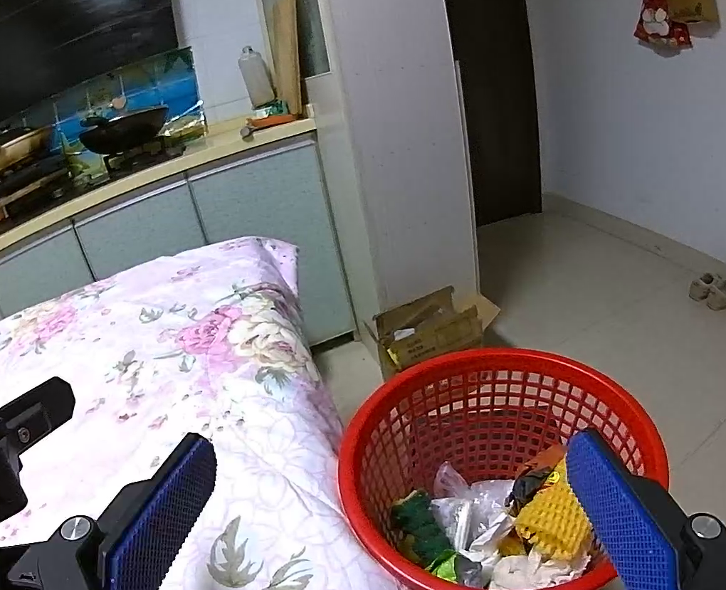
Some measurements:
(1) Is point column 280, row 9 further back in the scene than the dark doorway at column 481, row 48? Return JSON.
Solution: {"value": false}
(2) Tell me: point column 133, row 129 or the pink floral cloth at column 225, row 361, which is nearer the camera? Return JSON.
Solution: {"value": "pink floral cloth at column 225, row 361"}
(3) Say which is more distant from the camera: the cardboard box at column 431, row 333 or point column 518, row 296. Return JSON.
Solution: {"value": "point column 518, row 296"}
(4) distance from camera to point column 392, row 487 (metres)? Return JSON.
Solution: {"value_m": 0.314}
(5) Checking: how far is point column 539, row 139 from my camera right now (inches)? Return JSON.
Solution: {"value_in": 87.0}
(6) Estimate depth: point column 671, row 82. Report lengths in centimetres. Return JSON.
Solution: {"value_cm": 131.6}
